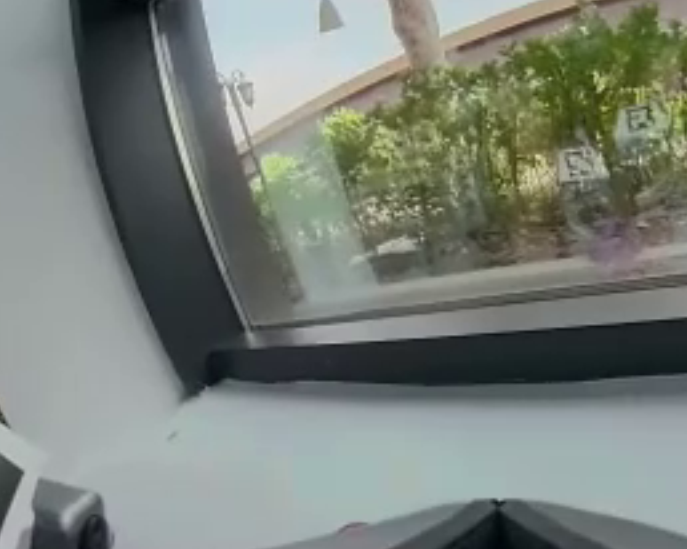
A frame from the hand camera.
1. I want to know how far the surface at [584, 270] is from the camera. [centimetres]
33 centimeters
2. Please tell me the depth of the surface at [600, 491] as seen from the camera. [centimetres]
18 centimeters
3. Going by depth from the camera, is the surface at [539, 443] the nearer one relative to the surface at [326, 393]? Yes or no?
yes
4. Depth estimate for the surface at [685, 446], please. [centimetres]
17 centimeters
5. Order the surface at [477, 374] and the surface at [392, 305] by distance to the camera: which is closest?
the surface at [477, 374]
